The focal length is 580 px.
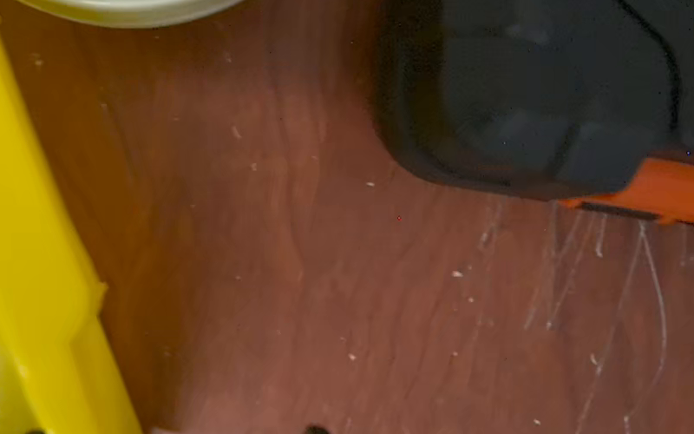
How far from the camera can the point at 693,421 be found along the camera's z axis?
26.4 cm

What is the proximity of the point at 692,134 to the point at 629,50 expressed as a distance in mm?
23

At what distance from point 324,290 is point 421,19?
100mm

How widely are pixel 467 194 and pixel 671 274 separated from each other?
3.03 inches

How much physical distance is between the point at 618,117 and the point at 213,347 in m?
0.141

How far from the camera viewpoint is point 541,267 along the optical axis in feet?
0.808

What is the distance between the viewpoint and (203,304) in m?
0.215

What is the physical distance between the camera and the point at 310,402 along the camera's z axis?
0.227 meters

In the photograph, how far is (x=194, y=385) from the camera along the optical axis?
0.216 meters

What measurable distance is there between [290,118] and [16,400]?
5.46 inches

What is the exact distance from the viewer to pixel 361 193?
0.746 ft

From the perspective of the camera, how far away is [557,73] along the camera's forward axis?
156 mm

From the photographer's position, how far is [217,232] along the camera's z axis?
0.214 m

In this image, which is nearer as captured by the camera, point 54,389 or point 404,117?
point 54,389

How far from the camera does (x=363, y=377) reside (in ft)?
0.761

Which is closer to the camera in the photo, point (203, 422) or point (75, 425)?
point (75, 425)

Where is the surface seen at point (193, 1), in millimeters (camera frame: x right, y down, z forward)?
(-39, -52, 142)

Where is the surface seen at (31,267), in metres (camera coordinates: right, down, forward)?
(-0.063, 0.011, 0.109)

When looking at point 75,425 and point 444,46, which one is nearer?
point 75,425

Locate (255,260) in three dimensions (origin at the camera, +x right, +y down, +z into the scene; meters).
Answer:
(-0.035, 0.015, 0.219)

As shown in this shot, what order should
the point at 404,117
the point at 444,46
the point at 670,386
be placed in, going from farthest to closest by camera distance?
the point at 670,386 → the point at 404,117 → the point at 444,46

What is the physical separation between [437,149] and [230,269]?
8.7 centimetres

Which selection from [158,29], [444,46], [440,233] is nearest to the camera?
[444,46]
